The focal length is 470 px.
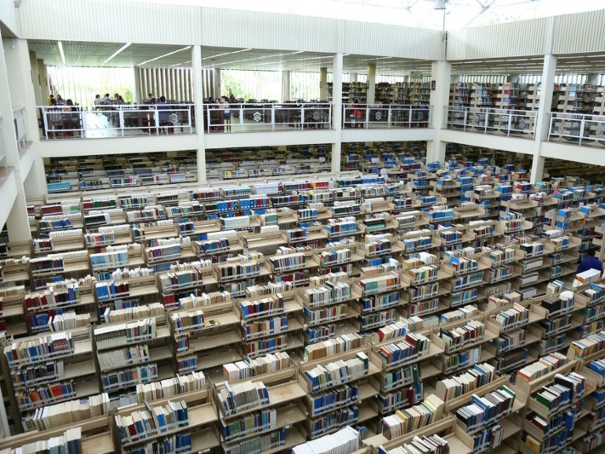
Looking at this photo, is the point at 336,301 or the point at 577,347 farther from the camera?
the point at 336,301

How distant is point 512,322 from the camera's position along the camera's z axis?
6664 millimetres

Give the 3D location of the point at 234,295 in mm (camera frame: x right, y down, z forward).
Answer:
(-1117, 1120, 7789)

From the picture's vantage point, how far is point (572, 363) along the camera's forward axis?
5528 millimetres

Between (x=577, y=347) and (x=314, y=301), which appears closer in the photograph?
(x=577, y=347)

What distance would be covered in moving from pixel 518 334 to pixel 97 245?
7.23 metres

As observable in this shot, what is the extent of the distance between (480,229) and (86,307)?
304 inches

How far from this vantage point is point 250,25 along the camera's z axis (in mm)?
13681

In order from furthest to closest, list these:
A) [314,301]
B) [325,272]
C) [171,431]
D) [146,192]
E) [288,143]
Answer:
[288,143] > [146,192] > [325,272] > [314,301] > [171,431]

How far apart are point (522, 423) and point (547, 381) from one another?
1.84ft

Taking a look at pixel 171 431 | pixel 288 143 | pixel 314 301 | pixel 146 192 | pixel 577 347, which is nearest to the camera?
pixel 171 431

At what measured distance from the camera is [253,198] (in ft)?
36.6

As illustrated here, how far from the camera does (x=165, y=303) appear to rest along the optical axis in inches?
279

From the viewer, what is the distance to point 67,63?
71.2 feet

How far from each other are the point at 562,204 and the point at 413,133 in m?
6.16

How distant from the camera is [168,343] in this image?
6791 millimetres

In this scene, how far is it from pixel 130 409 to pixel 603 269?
8279 mm

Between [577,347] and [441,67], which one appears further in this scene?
[441,67]

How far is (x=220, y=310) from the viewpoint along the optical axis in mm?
6809

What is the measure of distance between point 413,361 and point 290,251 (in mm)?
3457

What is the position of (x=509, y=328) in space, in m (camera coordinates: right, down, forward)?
(2.94, 1.44, 6.63)

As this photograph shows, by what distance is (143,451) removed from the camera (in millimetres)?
4754

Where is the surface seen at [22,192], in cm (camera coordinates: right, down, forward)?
(-498, -62, 854)
